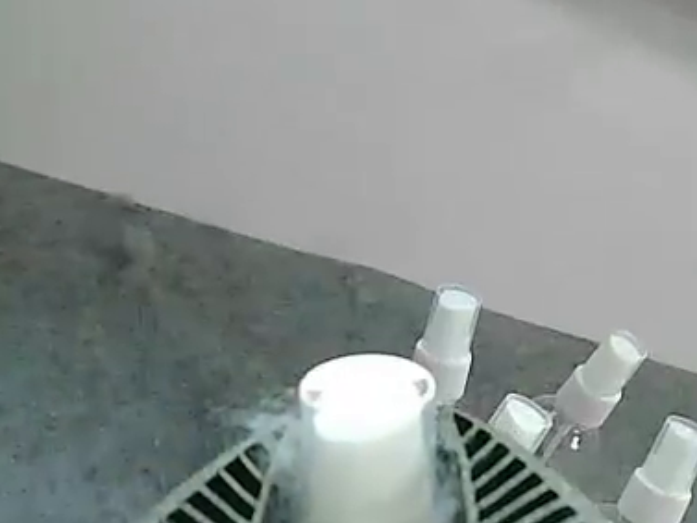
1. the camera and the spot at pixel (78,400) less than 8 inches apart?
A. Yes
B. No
B
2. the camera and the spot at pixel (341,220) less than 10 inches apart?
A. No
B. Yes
A
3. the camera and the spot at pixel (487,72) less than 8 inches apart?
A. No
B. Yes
A
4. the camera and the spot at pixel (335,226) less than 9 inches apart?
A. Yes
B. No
B
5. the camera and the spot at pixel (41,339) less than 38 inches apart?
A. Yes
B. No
A
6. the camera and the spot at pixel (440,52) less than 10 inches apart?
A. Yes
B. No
B
